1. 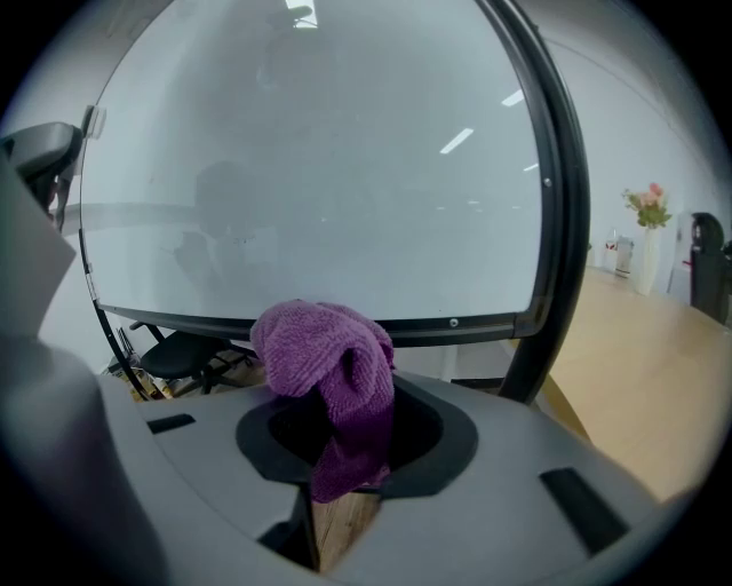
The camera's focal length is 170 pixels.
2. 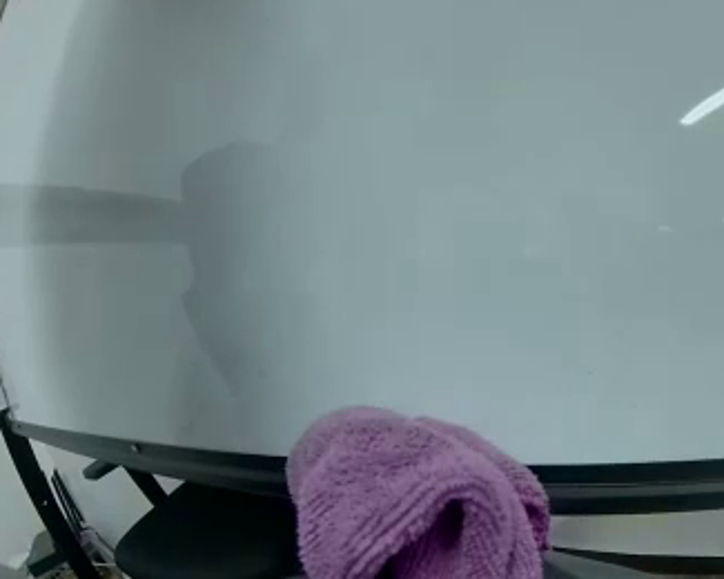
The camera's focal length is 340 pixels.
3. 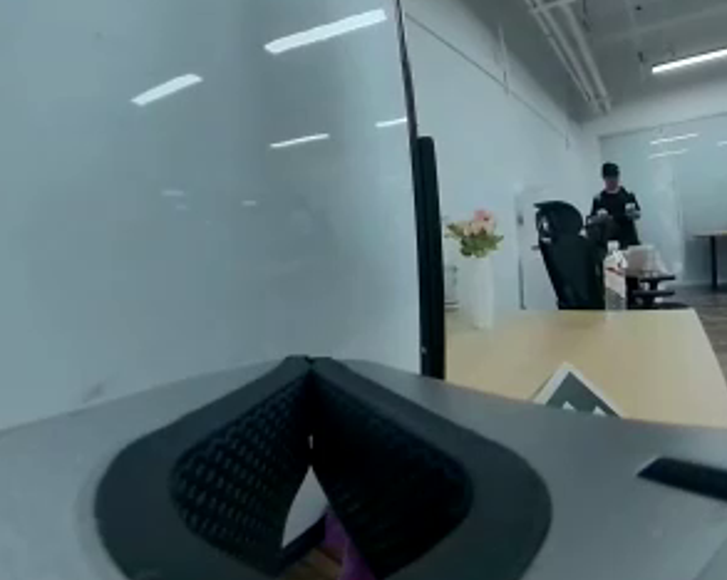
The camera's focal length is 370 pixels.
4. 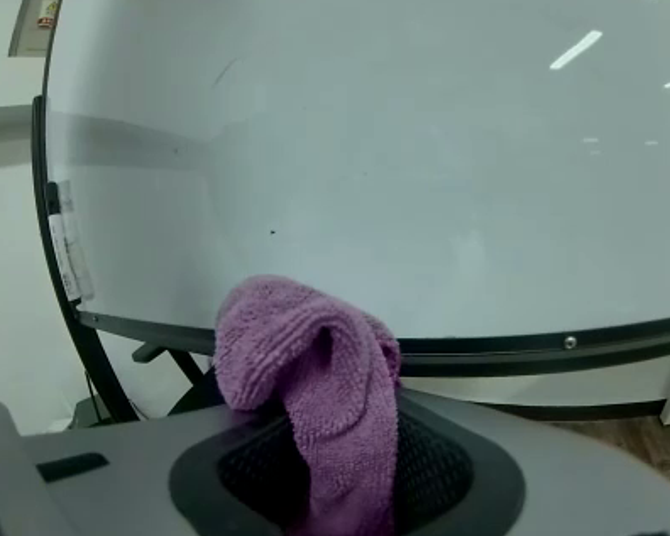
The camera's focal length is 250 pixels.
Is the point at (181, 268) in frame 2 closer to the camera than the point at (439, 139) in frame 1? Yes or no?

No.

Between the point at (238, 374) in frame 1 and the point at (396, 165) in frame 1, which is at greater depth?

point at (238, 374) in frame 1

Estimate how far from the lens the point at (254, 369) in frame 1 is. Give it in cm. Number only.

102.6

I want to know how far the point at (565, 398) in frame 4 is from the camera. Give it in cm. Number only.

61.7

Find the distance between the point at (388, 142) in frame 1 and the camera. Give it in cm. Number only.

28.7

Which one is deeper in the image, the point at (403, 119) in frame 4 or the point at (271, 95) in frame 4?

point at (271, 95) in frame 4

